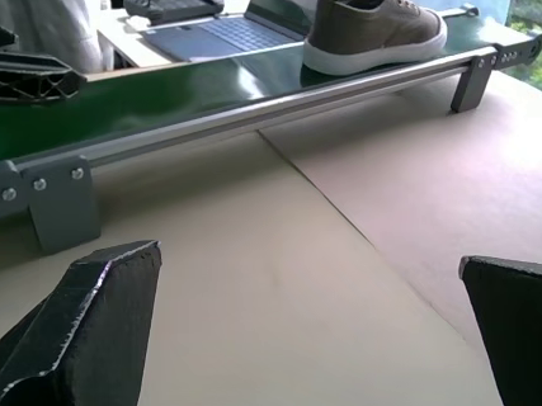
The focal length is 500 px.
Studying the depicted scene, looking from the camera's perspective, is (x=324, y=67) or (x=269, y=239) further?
(x=324, y=67)

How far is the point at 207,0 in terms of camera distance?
3.376 ft

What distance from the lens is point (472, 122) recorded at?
581 mm

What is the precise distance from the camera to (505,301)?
3.44 inches

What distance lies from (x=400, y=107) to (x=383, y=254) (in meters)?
0.271

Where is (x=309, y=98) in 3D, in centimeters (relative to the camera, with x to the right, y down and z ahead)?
(3.3, -9.0, 44.2)

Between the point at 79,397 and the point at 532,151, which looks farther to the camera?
the point at 532,151

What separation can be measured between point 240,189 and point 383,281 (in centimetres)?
14.7

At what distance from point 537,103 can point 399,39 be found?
266 mm

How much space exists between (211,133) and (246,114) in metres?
0.033

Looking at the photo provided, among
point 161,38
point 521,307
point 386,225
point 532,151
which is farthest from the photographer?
point 161,38

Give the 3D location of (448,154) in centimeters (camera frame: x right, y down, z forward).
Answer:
(18.2, -5.0, 51.5)

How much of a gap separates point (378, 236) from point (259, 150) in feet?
0.502

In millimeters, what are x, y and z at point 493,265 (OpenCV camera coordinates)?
(42, 12, 93)

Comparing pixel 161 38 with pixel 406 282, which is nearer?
pixel 406 282

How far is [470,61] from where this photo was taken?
1.817 feet

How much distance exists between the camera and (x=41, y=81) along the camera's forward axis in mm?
336

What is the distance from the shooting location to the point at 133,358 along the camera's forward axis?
0.083 metres

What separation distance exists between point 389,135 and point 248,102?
19.2 cm

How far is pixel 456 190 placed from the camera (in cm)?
46.1

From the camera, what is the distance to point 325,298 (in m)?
0.335

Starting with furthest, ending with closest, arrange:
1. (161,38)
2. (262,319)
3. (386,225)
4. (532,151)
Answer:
(161,38) → (532,151) → (386,225) → (262,319)

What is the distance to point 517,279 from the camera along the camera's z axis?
0.084 m
